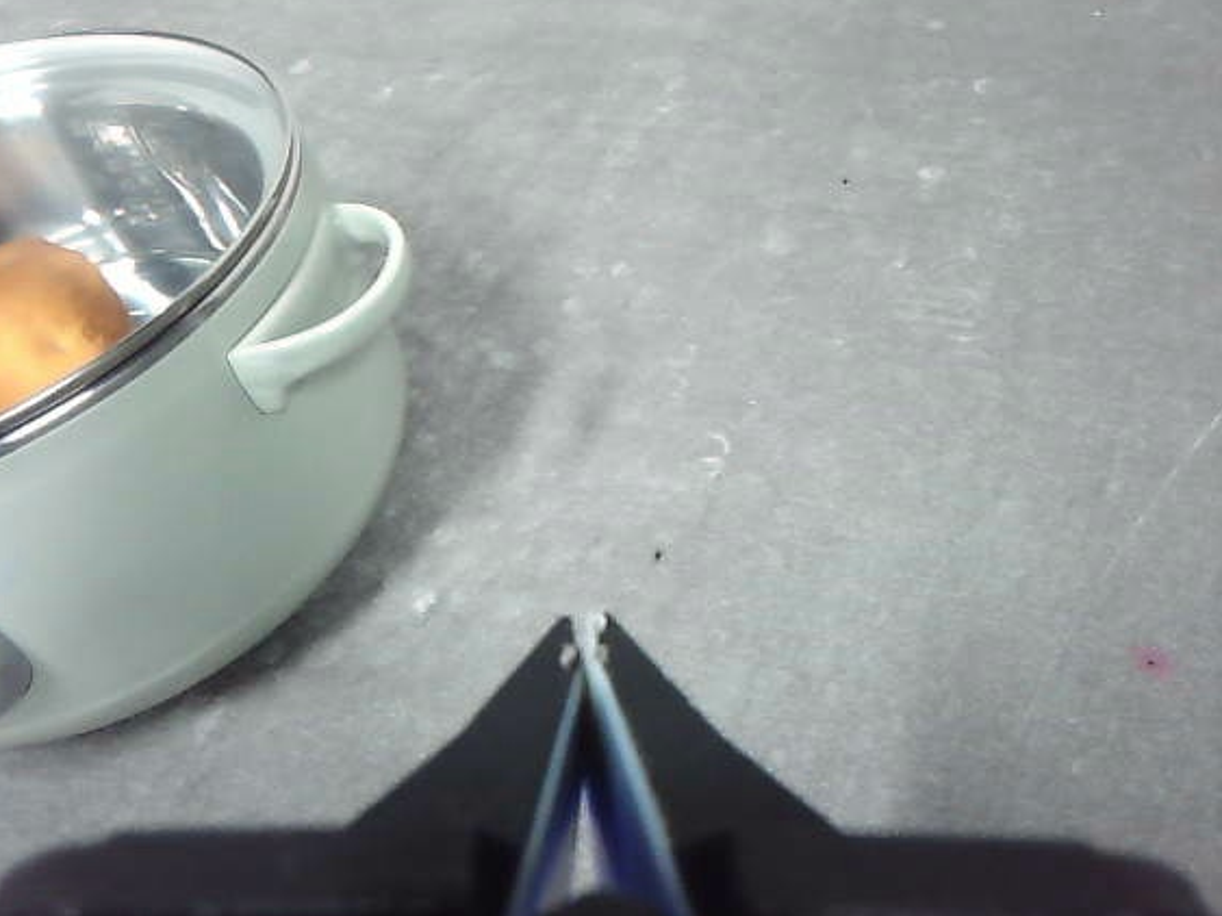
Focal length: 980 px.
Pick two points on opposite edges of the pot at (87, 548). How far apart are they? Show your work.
Actual size ≈ 24.3 cm
Edge pixels: (142, 35), (142, 708)
Size in pixels = 708 - 35 = 673 px
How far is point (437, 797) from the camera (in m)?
0.08
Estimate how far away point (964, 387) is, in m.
0.38
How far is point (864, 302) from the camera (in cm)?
42.4
